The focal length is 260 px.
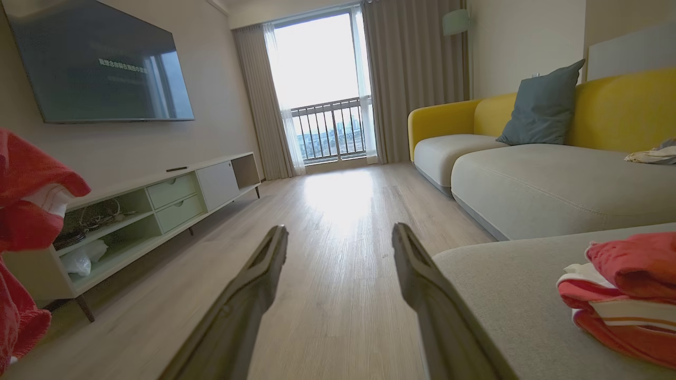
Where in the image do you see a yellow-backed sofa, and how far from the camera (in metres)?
(528,174), 0.929 metres

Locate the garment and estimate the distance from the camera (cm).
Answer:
(623, 295), 22.6 cm

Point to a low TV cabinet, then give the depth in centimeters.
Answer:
(159, 200), 146.4 centimeters

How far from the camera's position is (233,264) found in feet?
4.607

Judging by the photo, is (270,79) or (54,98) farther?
(270,79)

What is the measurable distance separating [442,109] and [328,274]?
213.0 cm

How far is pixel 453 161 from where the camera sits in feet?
5.534

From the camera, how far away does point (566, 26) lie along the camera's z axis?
1.612 meters

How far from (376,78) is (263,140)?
1.697 meters

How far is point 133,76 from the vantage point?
5.371ft

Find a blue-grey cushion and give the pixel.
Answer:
(544, 106)

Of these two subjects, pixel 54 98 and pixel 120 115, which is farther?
pixel 120 115

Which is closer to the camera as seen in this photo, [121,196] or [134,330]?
[134,330]

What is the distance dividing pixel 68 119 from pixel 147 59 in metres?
0.766

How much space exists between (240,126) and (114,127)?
166.6 centimetres

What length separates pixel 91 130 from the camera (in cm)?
142.6

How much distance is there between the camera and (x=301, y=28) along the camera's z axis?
3357 millimetres

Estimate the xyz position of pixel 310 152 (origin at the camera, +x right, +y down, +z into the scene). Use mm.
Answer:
(-384, -541, 3802)

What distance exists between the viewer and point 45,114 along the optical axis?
1148mm

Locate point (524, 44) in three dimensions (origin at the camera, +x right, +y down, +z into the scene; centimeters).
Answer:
(151.3, -118.5, 206.2)

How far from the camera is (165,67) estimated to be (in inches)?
75.76
